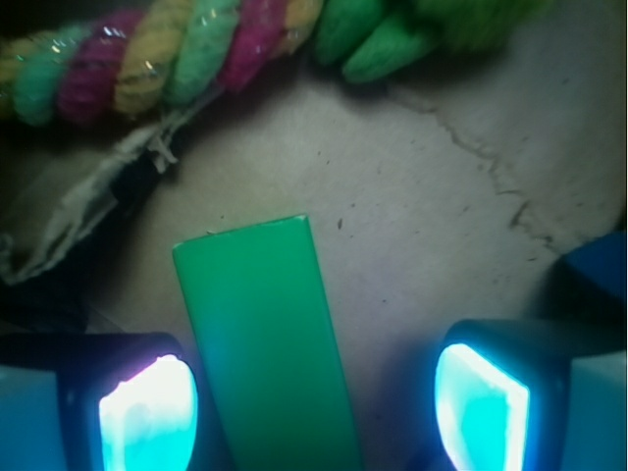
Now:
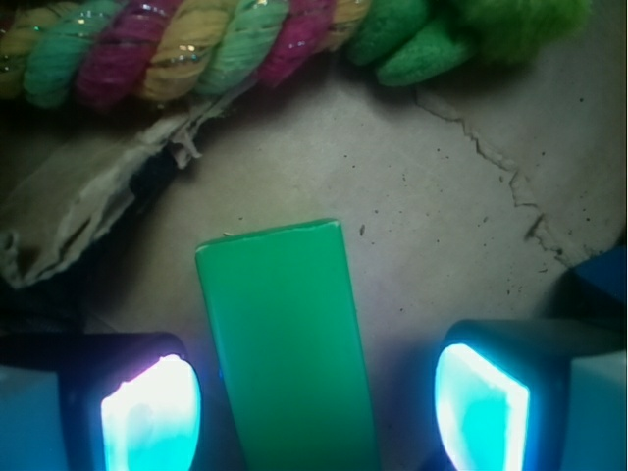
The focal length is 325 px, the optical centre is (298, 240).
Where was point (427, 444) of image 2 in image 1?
[414, 436]
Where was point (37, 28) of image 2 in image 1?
[21, 58]
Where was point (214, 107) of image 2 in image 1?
[184, 115]
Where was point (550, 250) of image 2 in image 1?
[539, 238]
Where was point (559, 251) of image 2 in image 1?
[549, 239]
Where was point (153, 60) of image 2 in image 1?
[119, 78]
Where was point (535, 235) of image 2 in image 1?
[520, 223]
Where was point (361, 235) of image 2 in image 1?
[339, 228]
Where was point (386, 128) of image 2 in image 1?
[358, 123]
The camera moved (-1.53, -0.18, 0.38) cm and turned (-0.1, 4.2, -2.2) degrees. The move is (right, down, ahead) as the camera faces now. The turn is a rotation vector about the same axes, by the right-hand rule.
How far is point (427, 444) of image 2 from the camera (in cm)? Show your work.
Match in image 1: (414, 436)
Lens distortion: too large to triangulate
Estimated depth: about 11.0 cm
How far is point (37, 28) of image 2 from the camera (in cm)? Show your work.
Match in image 1: (21, 58)
Lens distortion: too large to triangulate
Estimated depth: about 6.3 cm
